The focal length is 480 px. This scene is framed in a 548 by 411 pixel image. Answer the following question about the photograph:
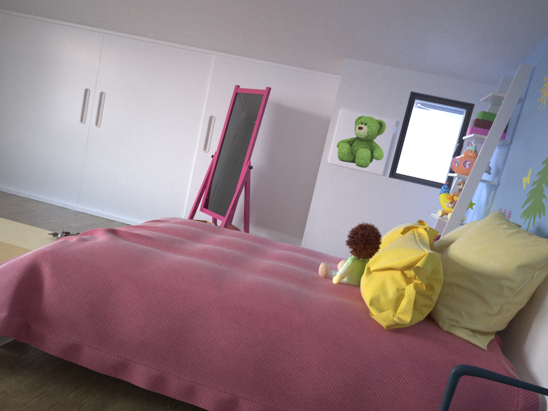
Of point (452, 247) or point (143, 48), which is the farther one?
point (143, 48)

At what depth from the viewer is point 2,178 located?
4.97 meters

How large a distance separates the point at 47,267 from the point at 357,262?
4.43ft

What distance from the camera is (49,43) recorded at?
15.6 feet

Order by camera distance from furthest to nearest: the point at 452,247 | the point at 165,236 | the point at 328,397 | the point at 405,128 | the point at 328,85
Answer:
1. the point at 328,85
2. the point at 405,128
3. the point at 165,236
4. the point at 452,247
5. the point at 328,397

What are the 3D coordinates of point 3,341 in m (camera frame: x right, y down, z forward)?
(-1.11, 0.56, 1.95)

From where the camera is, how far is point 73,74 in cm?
475

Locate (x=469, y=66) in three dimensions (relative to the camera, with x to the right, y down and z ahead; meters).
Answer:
(1.41, -1.00, 3.53)

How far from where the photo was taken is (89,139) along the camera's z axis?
4.77m

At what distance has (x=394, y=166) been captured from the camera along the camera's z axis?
12.9 ft

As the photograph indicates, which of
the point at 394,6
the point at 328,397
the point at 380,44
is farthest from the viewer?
the point at 380,44

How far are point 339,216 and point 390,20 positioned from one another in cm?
153

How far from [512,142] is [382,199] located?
3.69ft

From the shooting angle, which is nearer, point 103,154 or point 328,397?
point 328,397

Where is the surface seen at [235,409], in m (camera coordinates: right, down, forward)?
(-0.13, 0.72, 1.66)

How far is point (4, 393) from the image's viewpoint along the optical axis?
164cm

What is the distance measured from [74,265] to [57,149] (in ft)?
11.0

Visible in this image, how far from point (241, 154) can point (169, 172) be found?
1.00 meters

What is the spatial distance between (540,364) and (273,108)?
10.5 ft

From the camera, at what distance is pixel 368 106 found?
389 centimetres

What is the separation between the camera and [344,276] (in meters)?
2.26

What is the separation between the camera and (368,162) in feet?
12.8

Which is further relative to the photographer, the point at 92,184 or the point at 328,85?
the point at 92,184
